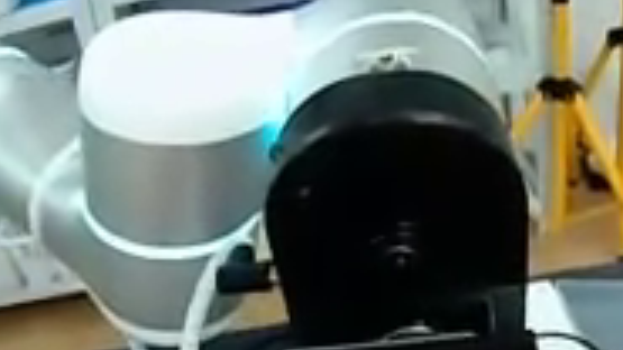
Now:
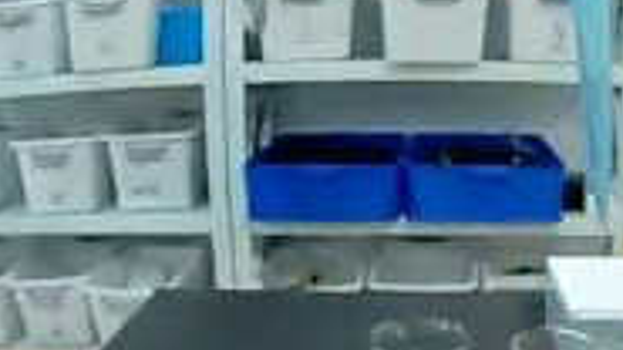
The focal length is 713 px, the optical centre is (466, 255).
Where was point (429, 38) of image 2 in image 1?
out of view
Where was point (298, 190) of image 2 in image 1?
hidden
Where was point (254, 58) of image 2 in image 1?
out of view
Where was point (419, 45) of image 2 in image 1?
out of view
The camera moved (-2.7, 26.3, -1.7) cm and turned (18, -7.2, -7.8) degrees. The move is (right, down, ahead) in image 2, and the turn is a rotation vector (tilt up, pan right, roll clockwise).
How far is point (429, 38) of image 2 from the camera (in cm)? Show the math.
Match in image 1: out of view, so can't triangulate
Estimated depth ≈ 172.7 cm
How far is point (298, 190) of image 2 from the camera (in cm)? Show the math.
Match in image 1: hidden, so can't triangulate
Estimated depth ≈ 179.6 cm
